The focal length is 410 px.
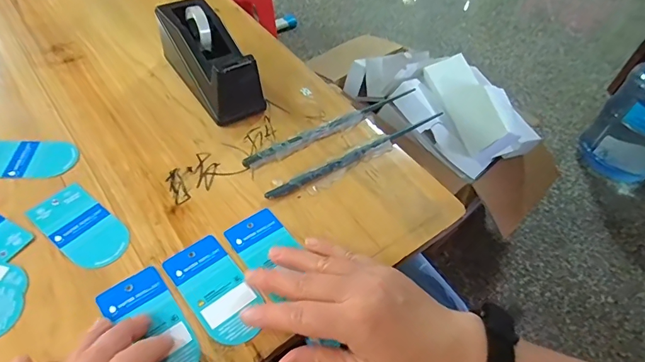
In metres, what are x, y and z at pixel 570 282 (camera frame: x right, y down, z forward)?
(0.727, 0.299, 1.199)

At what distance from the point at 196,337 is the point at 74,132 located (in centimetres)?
25.7

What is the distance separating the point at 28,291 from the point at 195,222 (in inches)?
5.16

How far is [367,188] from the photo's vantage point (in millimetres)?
399

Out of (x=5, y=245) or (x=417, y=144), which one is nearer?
(x=5, y=245)

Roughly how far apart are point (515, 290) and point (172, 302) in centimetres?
110.0

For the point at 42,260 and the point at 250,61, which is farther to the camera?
the point at 250,61

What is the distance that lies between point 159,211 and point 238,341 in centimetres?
13.9

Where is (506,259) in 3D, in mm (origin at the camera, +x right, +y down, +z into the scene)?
(547, 232, 1214)

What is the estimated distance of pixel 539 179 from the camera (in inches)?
41.12

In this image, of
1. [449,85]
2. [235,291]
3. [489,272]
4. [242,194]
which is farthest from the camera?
[489,272]

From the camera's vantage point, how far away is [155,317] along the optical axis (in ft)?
0.997

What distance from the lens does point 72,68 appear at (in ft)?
1.576

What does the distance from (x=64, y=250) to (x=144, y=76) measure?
0.236 m

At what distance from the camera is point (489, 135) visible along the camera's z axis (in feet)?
2.855

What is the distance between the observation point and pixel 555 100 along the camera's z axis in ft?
5.838

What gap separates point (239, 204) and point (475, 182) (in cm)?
72.7

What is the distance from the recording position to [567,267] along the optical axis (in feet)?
4.028

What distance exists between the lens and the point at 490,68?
1951mm

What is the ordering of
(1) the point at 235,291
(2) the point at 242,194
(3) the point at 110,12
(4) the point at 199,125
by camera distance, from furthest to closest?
(3) the point at 110,12 > (4) the point at 199,125 > (2) the point at 242,194 > (1) the point at 235,291

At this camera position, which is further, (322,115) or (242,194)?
(322,115)

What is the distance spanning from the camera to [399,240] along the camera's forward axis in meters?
0.366

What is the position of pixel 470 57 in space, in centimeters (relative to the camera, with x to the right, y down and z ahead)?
(73.3, -61.1, 202.2)
